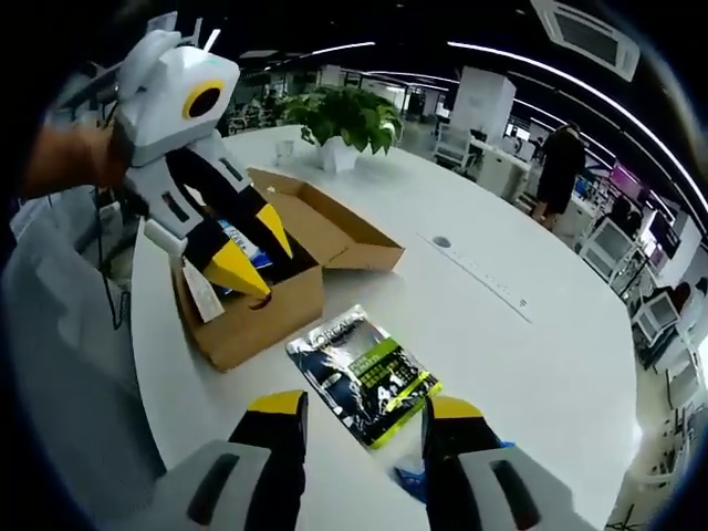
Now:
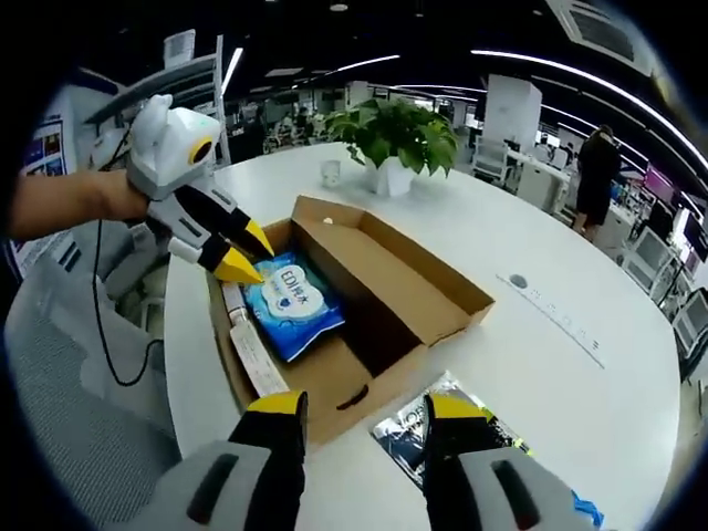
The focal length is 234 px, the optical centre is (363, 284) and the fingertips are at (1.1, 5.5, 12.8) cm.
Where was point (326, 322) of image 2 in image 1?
[257, 263]
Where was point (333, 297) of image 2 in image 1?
[266, 245]
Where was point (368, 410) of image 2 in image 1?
[286, 334]
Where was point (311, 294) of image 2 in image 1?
[249, 244]
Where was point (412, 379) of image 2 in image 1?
[324, 309]
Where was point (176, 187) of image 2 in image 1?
[167, 150]
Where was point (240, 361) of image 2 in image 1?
[189, 289]
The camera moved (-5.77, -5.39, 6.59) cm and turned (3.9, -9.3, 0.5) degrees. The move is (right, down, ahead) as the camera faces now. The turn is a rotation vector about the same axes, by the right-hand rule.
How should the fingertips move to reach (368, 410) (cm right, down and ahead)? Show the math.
Match in image 1: (286, 334)
Lens distortion: too large to triangulate
Depth ≈ 20.4 cm
Right of the camera ≈ 0.5 cm
Down from the camera ≈ 12.3 cm
Offset = (right, down, depth) - fingertips = (0.5, 12.3, 20.4) - (1.1, 5.5, 12.8) = (-0.6, 6.8, 7.6) cm
Between the fingers? no
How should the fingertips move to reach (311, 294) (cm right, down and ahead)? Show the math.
Match in image 1: (249, 244)
Lens distortion: too large to triangulate
Depth ≈ 30.7 cm
Right of the camera ≈ -7.0 cm
Down from the camera ≈ 1.4 cm
Offset = (right, down, depth) - fingertips = (-7.0, 1.4, 30.7) - (1.1, 5.5, 12.8) = (-8.1, -4.1, 17.9) cm
Between the fingers? no
